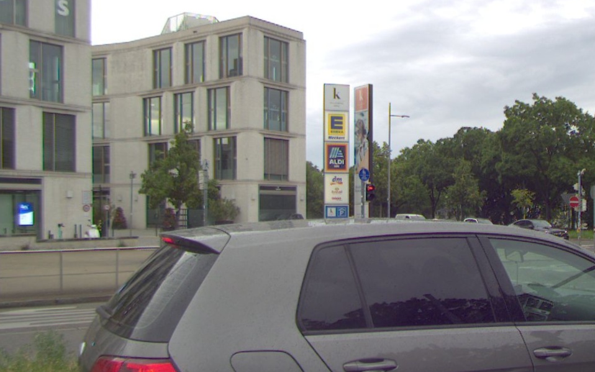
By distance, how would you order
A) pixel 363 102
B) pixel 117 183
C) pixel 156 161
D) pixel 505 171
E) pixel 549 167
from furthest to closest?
pixel 505 171 > pixel 117 183 > pixel 549 167 > pixel 363 102 > pixel 156 161

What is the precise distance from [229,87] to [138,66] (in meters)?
11.7

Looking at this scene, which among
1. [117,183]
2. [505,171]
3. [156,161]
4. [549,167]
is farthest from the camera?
[505,171]

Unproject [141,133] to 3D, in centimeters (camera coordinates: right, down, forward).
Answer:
(-1341, -443, 5815)

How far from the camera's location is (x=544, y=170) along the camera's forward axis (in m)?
68.0

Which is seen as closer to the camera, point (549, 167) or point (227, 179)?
point (227, 179)

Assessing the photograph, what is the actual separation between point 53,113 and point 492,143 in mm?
42548

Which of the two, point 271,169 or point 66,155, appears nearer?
point 66,155

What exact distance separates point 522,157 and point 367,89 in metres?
24.8

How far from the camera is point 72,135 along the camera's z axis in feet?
134

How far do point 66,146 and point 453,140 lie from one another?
145 ft

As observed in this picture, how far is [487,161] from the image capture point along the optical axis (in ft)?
210

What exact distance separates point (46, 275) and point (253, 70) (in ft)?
116

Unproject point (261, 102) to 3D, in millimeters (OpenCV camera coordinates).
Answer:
(-2723, -6442, 51105)

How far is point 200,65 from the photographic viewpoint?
54.0 m

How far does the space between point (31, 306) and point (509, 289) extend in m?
10.5

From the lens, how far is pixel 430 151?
7238 cm

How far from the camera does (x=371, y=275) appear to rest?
3.54 m

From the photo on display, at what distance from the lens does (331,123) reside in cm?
3972

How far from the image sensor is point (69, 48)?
40.7 meters

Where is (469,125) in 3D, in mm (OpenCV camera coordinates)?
(20725, -7074, 71803)

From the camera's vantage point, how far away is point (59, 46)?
133ft

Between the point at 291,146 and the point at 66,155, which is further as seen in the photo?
the point at 291,146
